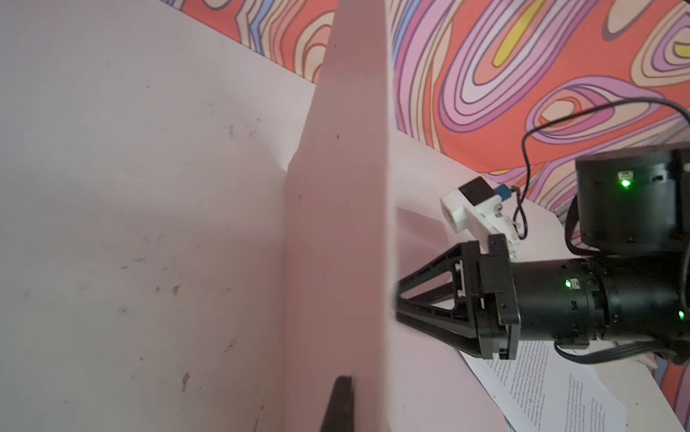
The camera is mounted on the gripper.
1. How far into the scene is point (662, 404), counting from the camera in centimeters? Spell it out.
fifty-three centimetres
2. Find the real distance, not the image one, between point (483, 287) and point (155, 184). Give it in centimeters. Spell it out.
twenty-nine centimetres
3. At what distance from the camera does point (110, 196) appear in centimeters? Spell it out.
twenty-seven centimetres
